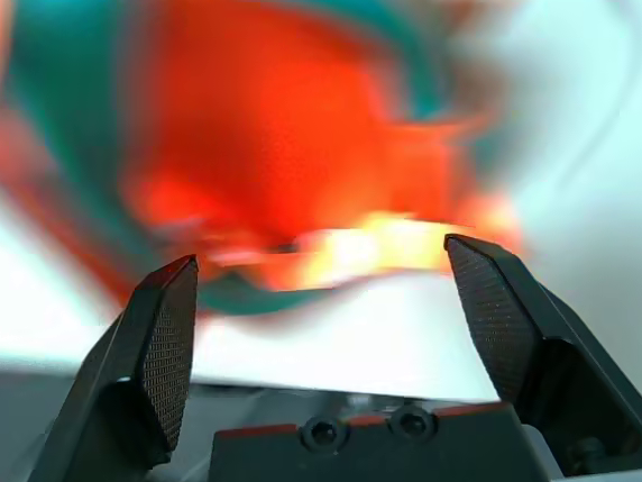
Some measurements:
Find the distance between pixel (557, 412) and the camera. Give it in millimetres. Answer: ~90 millimetres
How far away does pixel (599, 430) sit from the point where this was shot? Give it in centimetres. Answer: ~7.7 centimetres
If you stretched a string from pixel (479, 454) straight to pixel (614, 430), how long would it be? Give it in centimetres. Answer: ~3.1 centimetres
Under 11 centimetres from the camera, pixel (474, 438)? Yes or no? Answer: Yes
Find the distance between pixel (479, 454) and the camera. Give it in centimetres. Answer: ~5.9 centimetres
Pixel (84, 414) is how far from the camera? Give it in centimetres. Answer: ~7.7 centimetres
